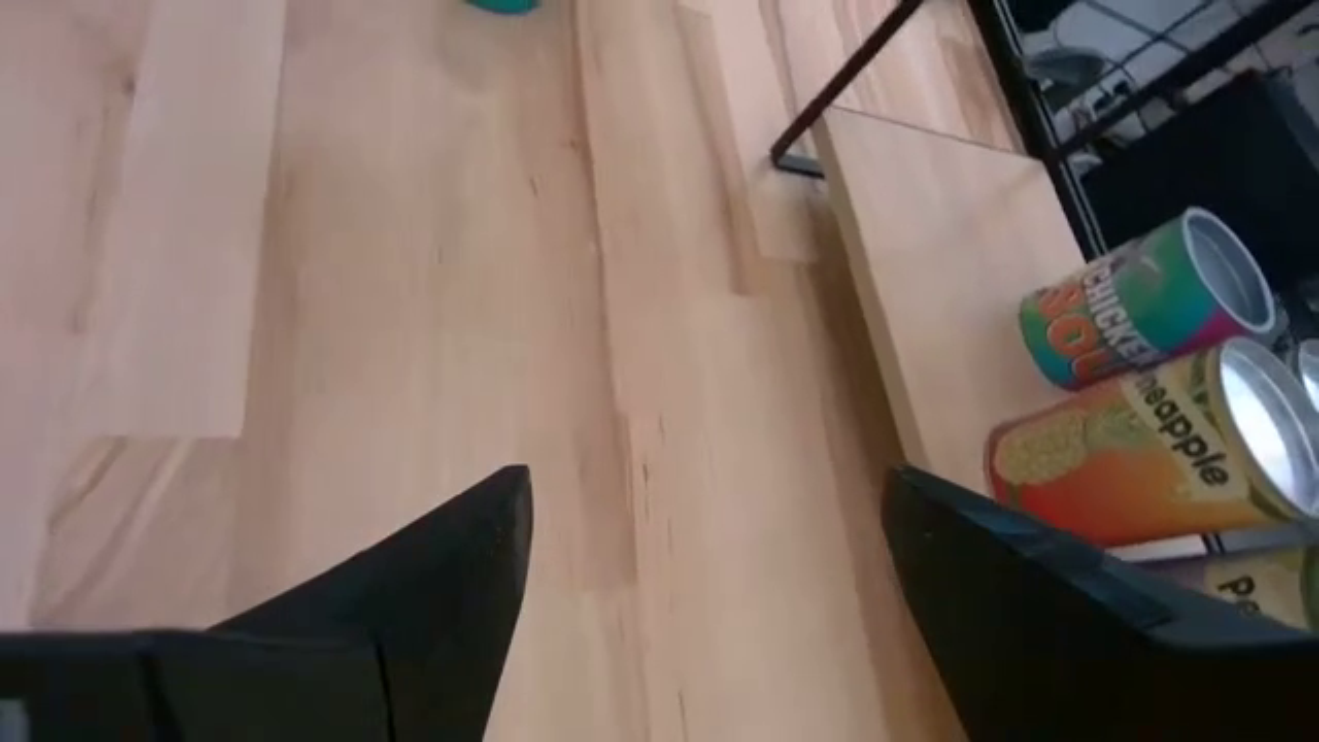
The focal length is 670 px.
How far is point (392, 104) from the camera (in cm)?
29.9
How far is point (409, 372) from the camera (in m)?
0.258
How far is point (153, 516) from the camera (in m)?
0.207
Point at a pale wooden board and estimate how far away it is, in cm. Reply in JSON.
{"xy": [176, 281], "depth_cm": 23.4}
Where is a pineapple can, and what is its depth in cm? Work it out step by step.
Location: (1165, 456)
Endpoints: (1142, 373), (1166, 536)
Size in pixels = √((1166 − 1142)² + (536 − 373)²) = 165 px
Physical size ≈ 6.3 cm
Depth = focal length × physical size ÷ size in pixels = 670 × 6.3 ÷ 165 = 25.6 cm
